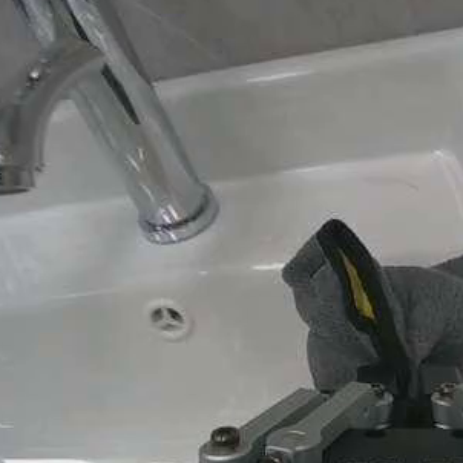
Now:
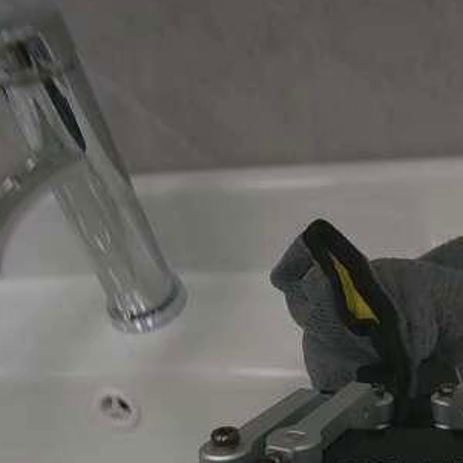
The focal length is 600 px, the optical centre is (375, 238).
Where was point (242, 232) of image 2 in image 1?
[270, 129]
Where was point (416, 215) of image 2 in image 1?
[450, 87]
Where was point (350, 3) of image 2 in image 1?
out of view
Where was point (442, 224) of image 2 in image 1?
out of view
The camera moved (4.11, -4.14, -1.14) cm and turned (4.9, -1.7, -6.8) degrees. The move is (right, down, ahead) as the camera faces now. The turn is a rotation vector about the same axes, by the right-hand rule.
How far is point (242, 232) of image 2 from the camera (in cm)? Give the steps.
In image 1: (270, 129)
Lens distortion: small
Without the rotation = (270, 129) rotated by (-4.9, 1.7, 6.8) degrees = (300, 171)
Disparity in y = 171 - 232 = -61 px
Pixels from centre = 171 - 238 = -67 px
Depth = (focal length * move down - pixels from centre * move ahead) / disparity = (600 * (-4.14) - (-67) * (-1.14)) / (-61) = (-2484 - 76.38) / (-61) = -2560.38 / (-61) = 42.0 cm
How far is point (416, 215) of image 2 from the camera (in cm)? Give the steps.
In image 1: (450, 87)
Lens distortion: small
Without the rotation = (450, 87) rotated by (-4.9, 1.7, 6.8) degrees = (481, 151)
Disparity in x = 481 - 416 = 65 px
Pixels from centre = 481 - 375 = 106 px
Depth = (focal length * move right - pixels from centre * move ahead) / disparity = (600 * 4.11 - 106 * (-1.14)) / 65 = (2466 - (-120.84)) / 65 = 2586.84 / 65 = 39.8 cm
